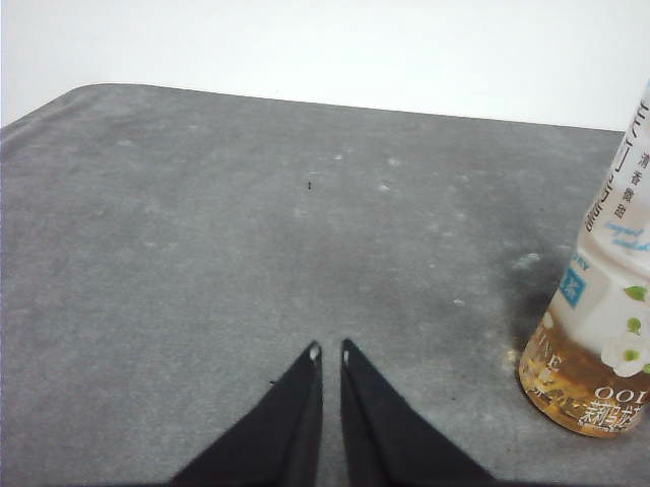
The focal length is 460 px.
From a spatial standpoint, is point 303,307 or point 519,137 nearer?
point 303,307

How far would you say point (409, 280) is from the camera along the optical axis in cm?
34.3

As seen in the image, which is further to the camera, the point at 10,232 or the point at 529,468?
the point at 10,232

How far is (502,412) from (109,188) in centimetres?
37.0

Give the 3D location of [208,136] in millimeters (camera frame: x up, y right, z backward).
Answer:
(127, -146, -544)

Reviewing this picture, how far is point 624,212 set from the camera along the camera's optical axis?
19.2 centimetres

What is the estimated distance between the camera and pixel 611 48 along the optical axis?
0.615 m

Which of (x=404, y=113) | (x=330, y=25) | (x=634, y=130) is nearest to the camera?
(x=634, y=130)

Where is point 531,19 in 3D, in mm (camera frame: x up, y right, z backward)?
(291, 257, -600)

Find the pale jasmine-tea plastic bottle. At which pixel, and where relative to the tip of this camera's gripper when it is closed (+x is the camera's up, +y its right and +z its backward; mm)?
(599, 335), offset (-13, 125, -95)

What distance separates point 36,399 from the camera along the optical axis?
0.772ft

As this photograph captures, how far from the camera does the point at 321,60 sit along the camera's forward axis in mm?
639

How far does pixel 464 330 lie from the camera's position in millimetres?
303

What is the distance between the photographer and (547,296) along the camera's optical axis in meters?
0.339

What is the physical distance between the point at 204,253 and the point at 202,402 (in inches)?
5.37

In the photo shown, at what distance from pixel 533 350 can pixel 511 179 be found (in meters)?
0.302

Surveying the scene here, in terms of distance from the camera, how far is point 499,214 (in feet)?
1.442

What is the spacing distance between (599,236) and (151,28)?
62.5 centimetres
